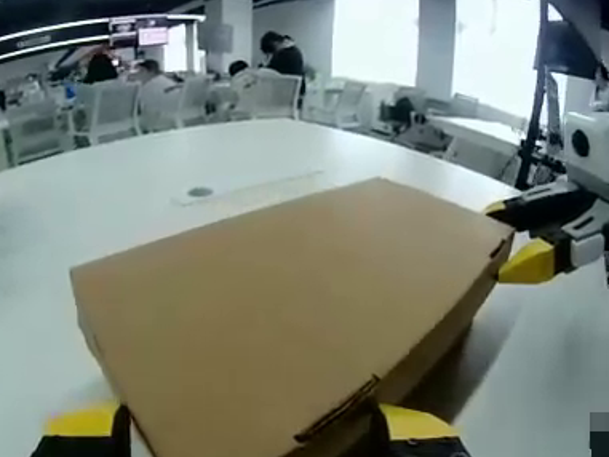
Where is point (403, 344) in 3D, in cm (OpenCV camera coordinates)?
(4.4, 4.8, 13.5)

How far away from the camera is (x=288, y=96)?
302.0cm

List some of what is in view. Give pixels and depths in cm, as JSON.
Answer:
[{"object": "flat brown cardboard shoe box", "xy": [282, 326], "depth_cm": 13.8}]

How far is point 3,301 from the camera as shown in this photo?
24.0cm

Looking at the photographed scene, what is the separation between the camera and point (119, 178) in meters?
0.578

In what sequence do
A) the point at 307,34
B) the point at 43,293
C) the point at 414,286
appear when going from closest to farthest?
the point at 414,286, the point at 43,293, the point at 307,34

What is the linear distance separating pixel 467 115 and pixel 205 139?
443.3cm

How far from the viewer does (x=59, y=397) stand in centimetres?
16.9

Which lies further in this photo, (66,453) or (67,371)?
(67,371)

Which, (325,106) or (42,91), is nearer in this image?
(325,106)

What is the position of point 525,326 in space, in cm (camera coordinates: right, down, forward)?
(24.0, 9.3, 29.5)

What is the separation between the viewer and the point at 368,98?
4057 millimetres

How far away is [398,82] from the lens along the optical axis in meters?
4.857

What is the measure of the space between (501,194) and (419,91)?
14.450 ft

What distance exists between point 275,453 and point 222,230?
0.477 ft

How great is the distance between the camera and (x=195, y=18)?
227.16 inches

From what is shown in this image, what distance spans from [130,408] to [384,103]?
4916 mm

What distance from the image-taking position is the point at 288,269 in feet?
0.583
